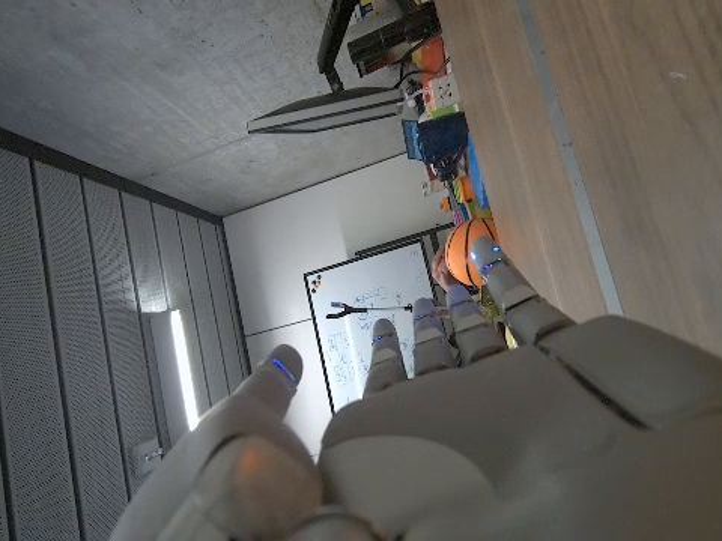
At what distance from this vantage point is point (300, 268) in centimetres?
243.6

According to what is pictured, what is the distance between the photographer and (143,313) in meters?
1.70

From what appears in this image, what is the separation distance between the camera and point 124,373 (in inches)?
59.81

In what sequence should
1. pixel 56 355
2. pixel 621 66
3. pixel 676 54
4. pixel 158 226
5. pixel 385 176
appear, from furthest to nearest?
1. pixel 385 176
2. pixel 158 226
3. pixel 56 355
4. pixel 621 66
5. pixel 676 54

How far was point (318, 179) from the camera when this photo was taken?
2.43m

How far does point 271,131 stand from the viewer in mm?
848

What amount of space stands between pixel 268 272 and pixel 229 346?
1.818 ft

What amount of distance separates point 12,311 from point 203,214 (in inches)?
51.49

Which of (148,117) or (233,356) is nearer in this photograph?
(148,117)

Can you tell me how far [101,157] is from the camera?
158.2 cm

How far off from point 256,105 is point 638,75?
164.0 centimetres

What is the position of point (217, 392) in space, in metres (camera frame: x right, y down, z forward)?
(-0.905, 0.712, 2.063)

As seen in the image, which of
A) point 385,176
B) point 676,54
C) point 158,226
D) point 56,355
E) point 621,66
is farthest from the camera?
point 385,176

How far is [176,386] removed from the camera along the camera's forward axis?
5.487 feet

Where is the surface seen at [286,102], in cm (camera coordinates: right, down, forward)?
(-34.8, -71.6, 159.0)

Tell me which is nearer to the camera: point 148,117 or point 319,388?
point 148,117

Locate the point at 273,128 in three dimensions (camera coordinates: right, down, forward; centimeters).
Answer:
(-21.3, -31.4, 82.1)

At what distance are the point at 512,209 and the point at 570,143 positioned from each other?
0.17m

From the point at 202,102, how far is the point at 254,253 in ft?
3.94

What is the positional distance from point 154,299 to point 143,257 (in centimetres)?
21.4

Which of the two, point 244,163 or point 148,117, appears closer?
point 148,117

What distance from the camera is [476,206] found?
26.42 inches

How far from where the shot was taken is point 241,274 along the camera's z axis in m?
2.52
